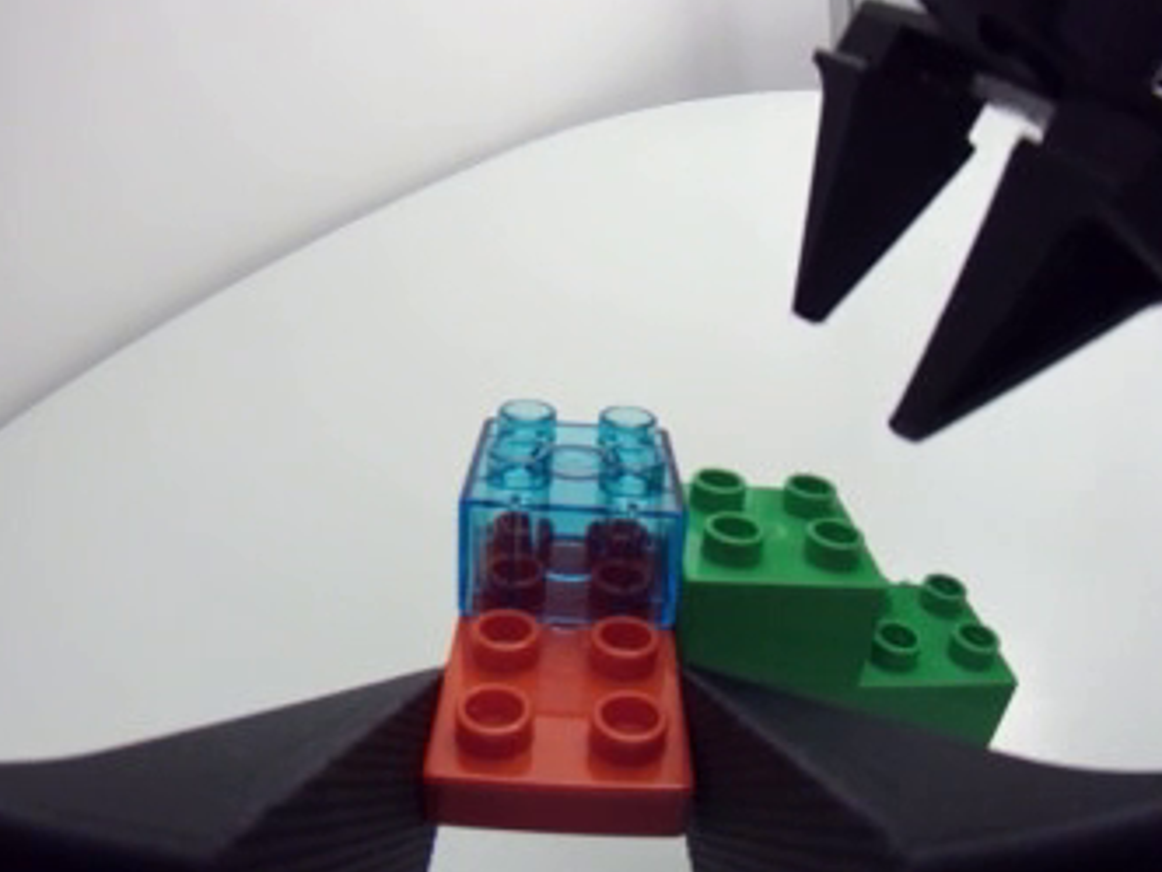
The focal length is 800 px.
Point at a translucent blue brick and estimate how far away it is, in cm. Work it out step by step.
Pixel: (572, 499)
Opposite edges: (460, 505), (683, 521)
Size in the image = √((683 − 460)² + (521 − 505)²) = 224 px
Real size ≈ 3.1 cm
Distance = focal length × real size ÷ size in the image = 800 × 3.1 ÷ 224 = 11.1 cm
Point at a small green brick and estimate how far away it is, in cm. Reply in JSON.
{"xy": [782, 604], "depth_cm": 11.1}
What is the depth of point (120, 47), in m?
0.499
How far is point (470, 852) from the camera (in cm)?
24.1
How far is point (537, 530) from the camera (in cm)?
11.0
